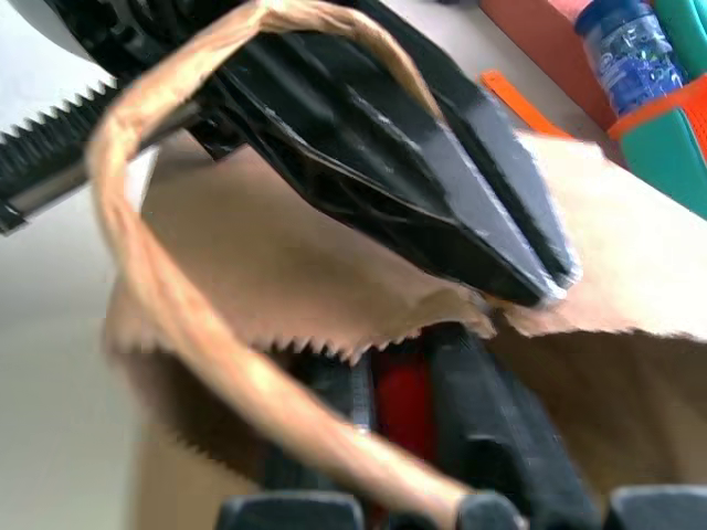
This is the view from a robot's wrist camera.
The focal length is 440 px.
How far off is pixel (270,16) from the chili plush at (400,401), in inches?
Straight line: 2.7 inches.
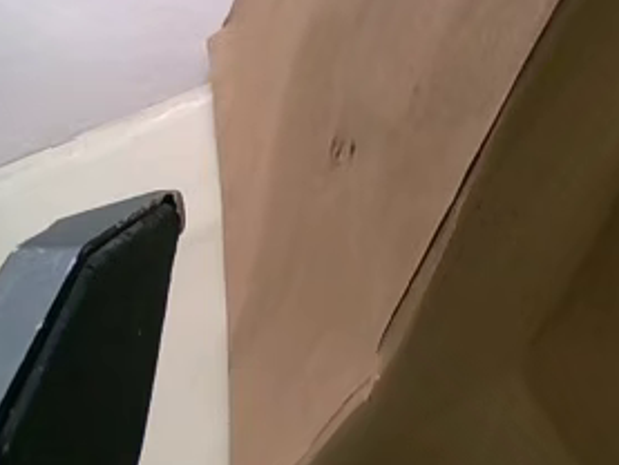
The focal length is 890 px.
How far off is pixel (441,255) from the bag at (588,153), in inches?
Straight line: 1.0 inches.
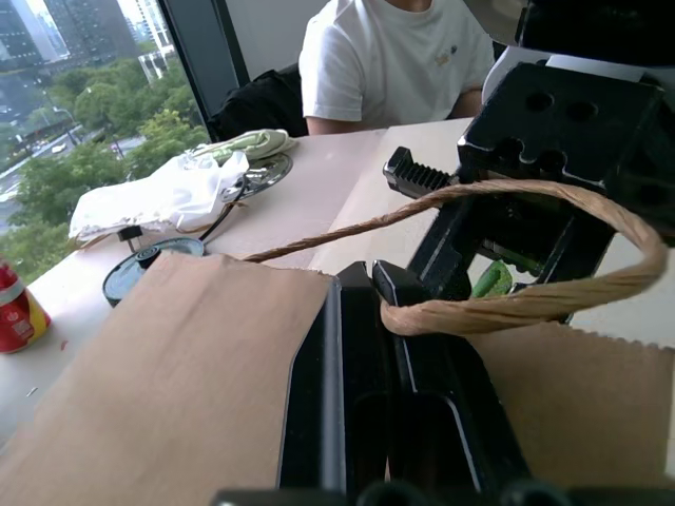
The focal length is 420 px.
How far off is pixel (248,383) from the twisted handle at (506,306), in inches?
Straight line: 2.8 inches.
